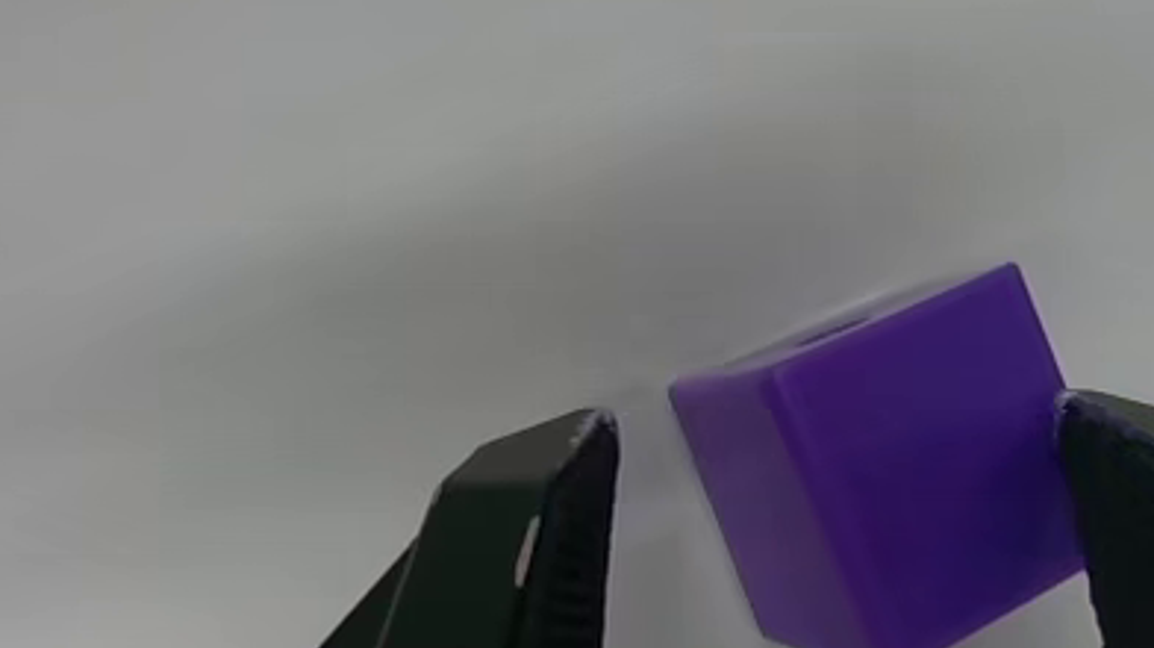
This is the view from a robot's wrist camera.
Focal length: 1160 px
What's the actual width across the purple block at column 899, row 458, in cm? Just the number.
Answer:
3.5
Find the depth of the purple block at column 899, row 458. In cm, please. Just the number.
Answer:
10.0
